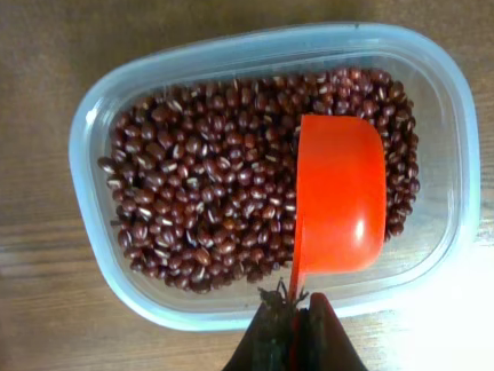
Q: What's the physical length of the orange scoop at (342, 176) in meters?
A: Estimated 0.056 m.
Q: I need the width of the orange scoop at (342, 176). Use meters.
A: Maybe 0.030 m.
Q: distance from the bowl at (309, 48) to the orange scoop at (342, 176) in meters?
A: Around 0.052 m, point to point.
